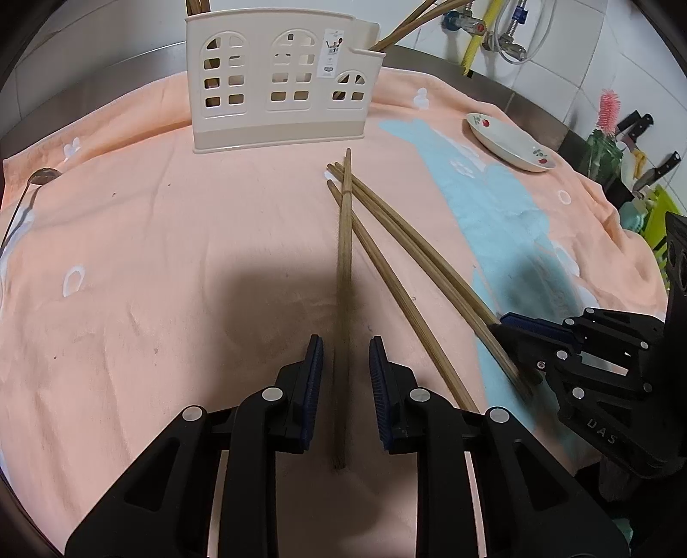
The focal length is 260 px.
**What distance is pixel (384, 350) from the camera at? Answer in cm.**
Somewhere near 10.8 centimetres.

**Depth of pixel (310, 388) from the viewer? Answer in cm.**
Estimated at 8.4 centimetres.

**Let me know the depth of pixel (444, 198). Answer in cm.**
23.0 centimetres or so.

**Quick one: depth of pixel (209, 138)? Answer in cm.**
It's about 20.6 centimetres away.

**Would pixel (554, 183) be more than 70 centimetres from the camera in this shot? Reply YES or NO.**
NO

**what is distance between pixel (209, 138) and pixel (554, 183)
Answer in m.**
I get 0.507 metres.

